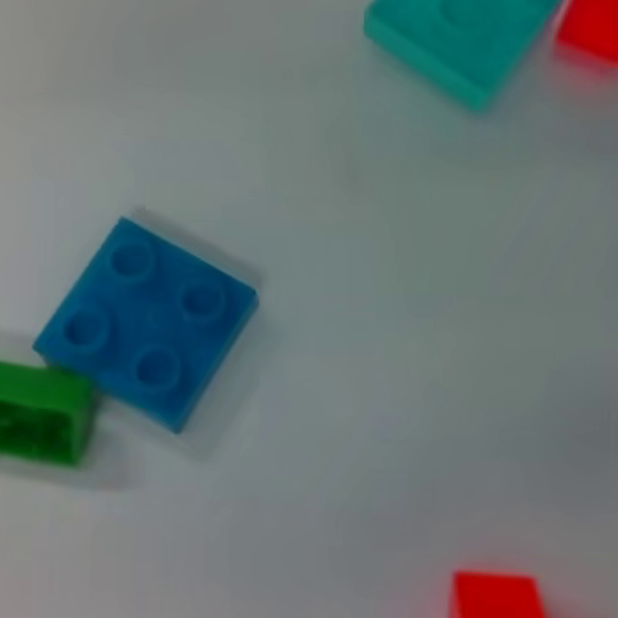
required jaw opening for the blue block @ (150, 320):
3.1cm.
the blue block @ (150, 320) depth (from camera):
20.3cm.
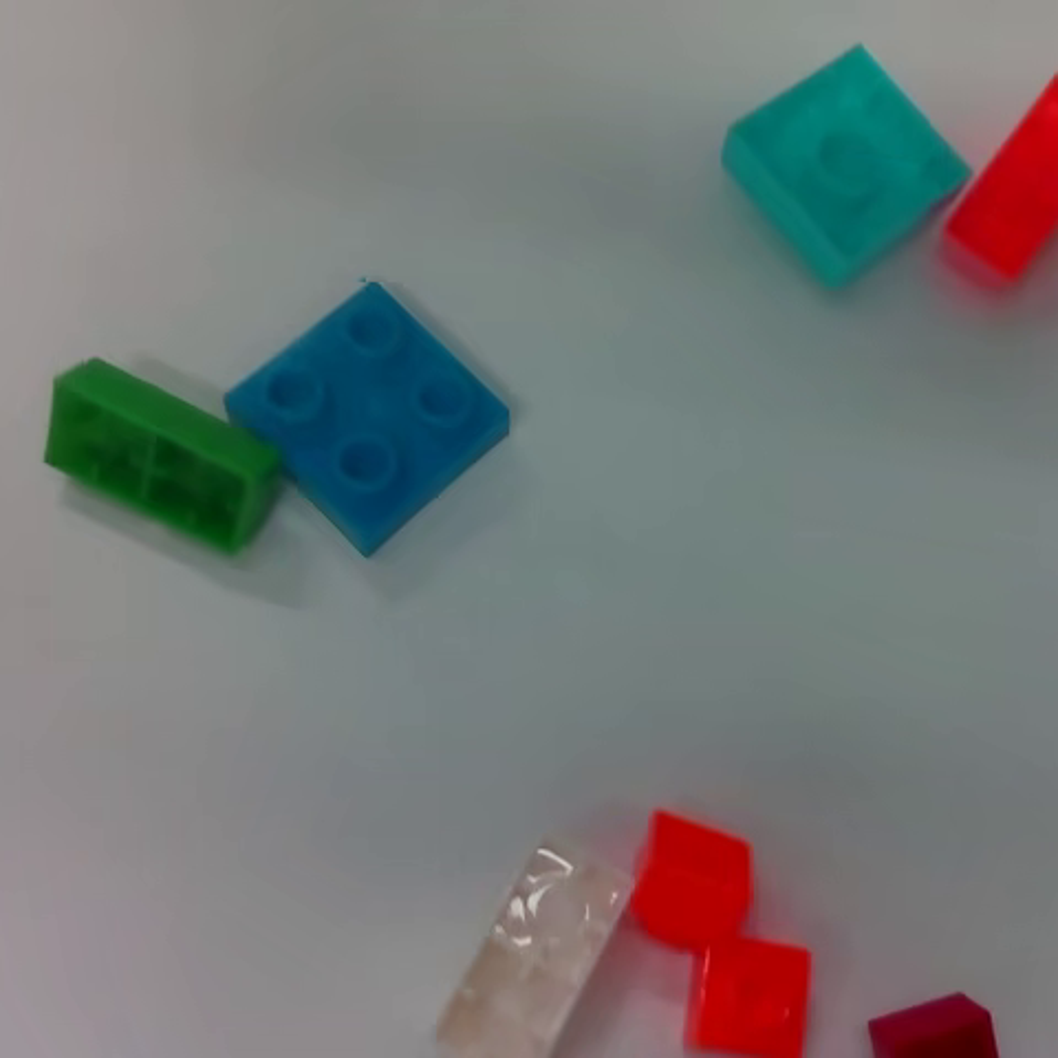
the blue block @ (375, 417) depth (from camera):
20.6cm.
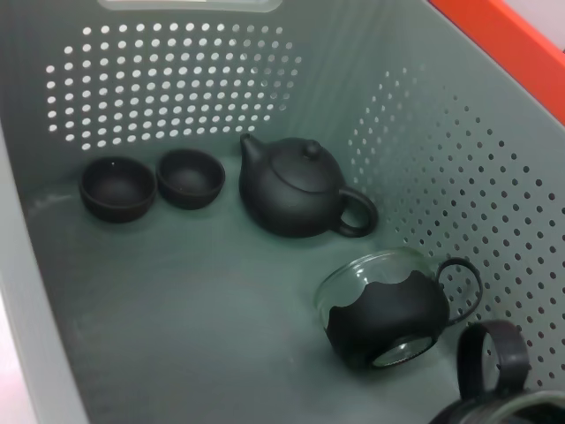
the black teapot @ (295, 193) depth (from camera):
37.0cm.
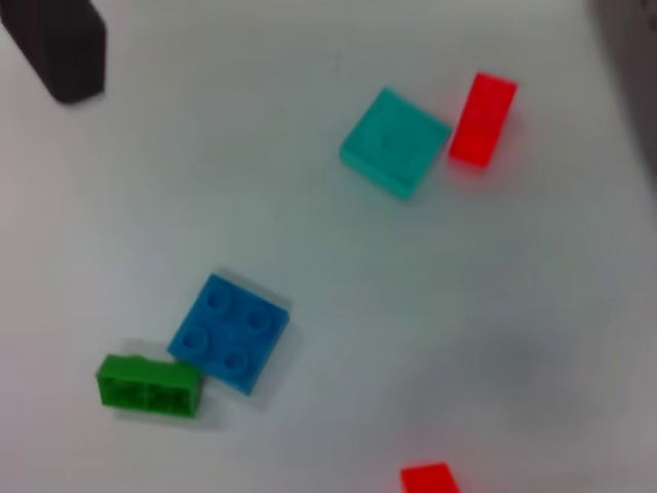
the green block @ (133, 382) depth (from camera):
20.5cm.
